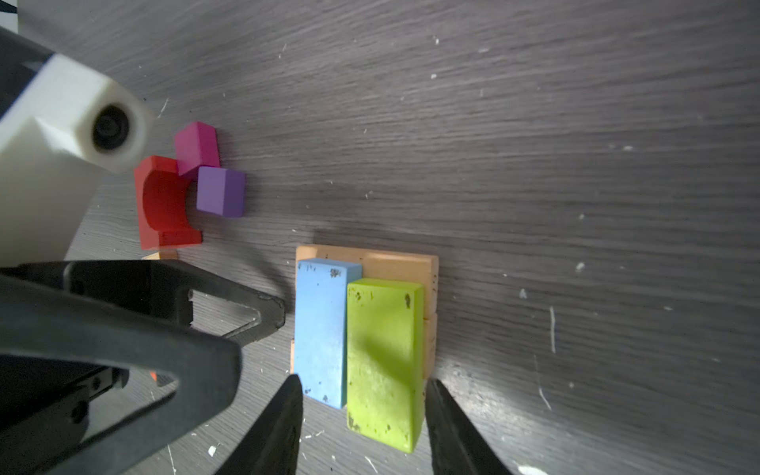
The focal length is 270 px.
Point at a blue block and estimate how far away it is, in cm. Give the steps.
Pixel: (323, 276)
Endpoints: (313, 398), (331, 259)
Size in pixels = √((331 − 313)² + (398 − 259)²) = 140 px
Actual size ≈ 6.2 cm
Distance from the camera = focal length × actual size / size in pixels = 270 × 6.2 / 140 = 12.0 cm
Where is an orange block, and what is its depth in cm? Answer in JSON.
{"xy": [384, 264], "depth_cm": 12.2}
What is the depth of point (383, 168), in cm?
13.6
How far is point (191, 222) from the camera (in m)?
0.215
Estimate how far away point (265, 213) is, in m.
0.176
